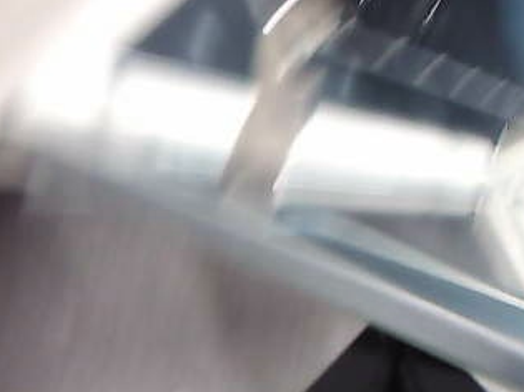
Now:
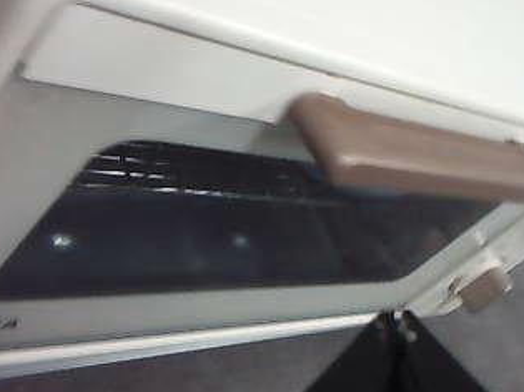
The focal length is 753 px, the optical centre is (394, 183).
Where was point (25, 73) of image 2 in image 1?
out of view
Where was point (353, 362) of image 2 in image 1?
on the gripper
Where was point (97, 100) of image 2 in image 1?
out of view
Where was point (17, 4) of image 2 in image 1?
out of view
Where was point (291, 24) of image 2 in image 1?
out of view
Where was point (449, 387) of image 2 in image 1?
on the gripper
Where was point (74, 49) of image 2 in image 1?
out of view
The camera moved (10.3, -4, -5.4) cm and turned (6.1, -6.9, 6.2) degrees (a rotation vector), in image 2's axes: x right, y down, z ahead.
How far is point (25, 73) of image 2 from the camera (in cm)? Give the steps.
Match in image 1: out of view, so can't triangulate
Depth by eye ~ 16.8 cm
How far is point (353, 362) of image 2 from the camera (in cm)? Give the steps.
Match in image 1: it moves with the camera, so can't triangulate
Depth by eye ~ 10.7 cm
